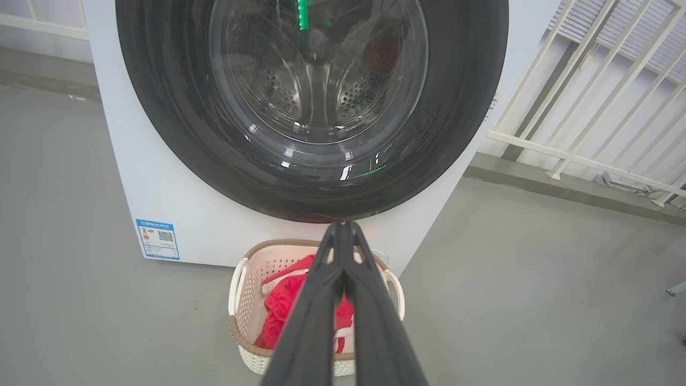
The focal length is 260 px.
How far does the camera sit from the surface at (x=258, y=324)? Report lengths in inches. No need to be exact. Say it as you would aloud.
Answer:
Eighteen inches
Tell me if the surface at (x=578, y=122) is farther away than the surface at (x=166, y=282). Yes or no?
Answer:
Yes
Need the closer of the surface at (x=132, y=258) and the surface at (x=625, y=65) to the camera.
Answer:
The surface at (x=132, y=258)
